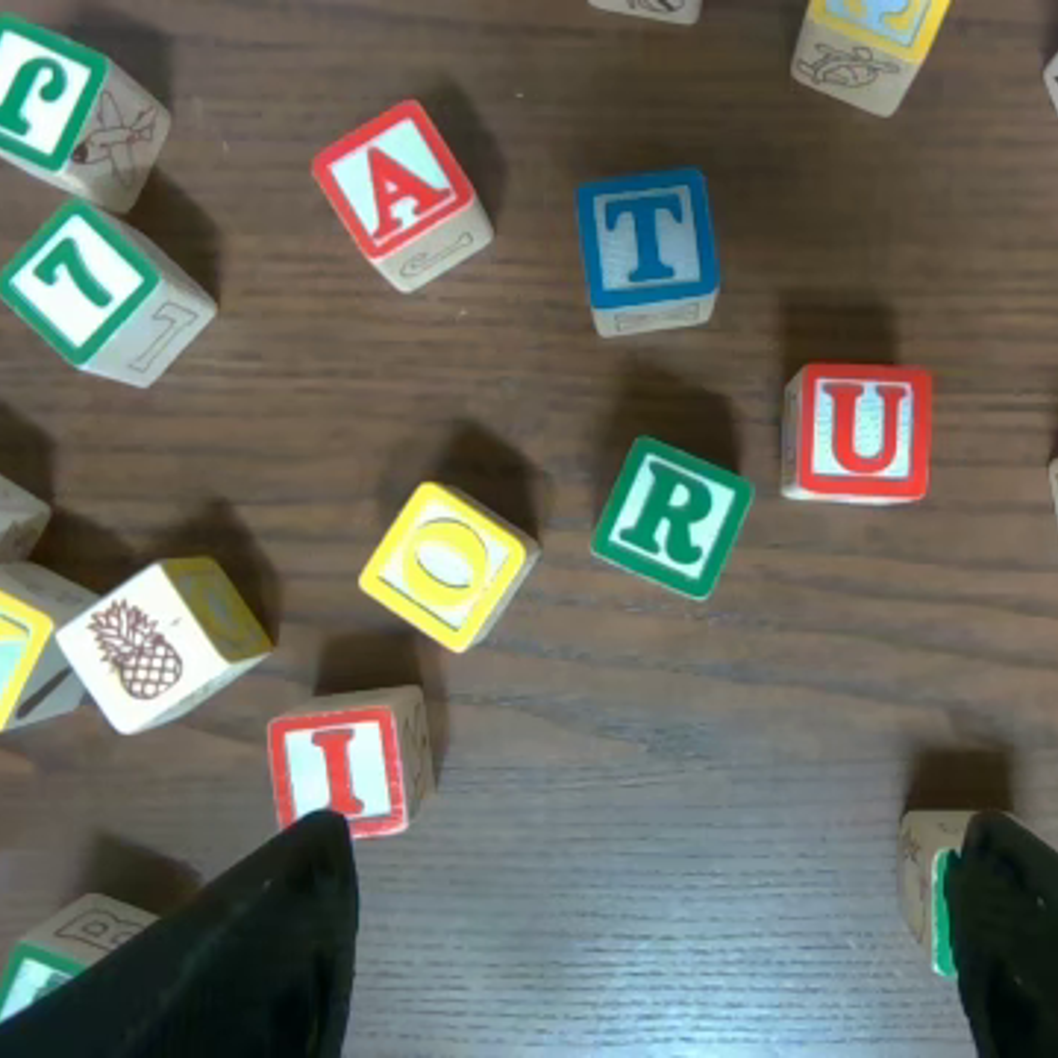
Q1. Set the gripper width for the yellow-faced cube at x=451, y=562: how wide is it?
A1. 3 cm

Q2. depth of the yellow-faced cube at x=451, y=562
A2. 22 cm

